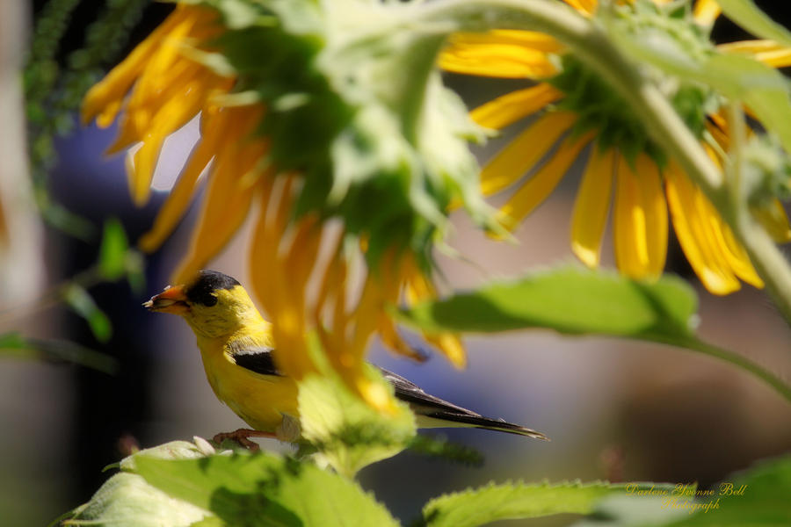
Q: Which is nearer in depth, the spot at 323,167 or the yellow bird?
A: the spot at 323,167
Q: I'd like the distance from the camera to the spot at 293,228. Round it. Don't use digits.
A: nineteen centimetres
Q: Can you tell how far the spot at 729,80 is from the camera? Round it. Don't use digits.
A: nineteen centimetres
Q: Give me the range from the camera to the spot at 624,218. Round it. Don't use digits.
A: twenty-two centimetres
